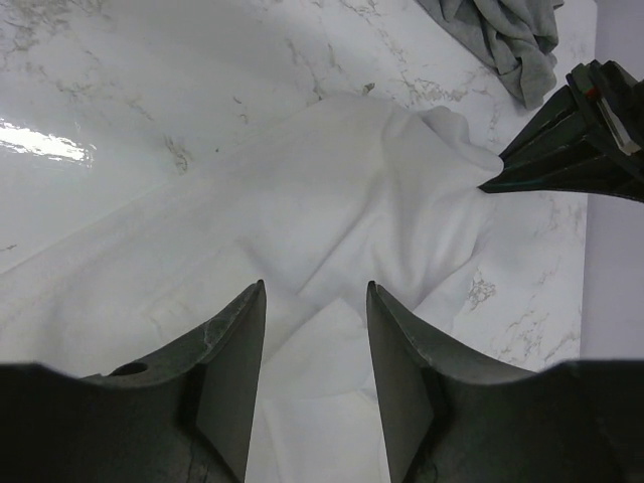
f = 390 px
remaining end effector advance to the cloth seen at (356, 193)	5.5 in
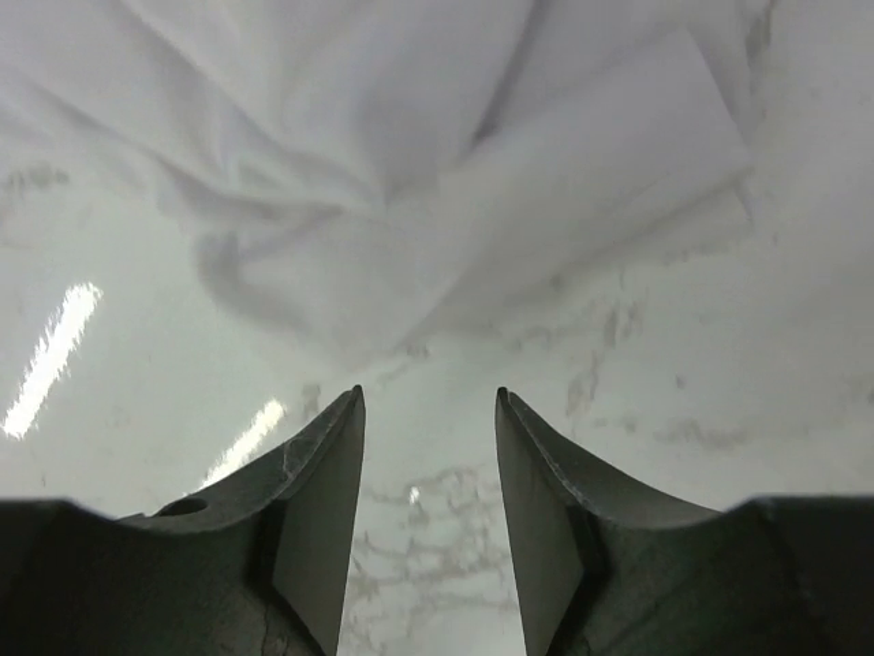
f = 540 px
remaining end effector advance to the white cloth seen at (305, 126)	1.9 in
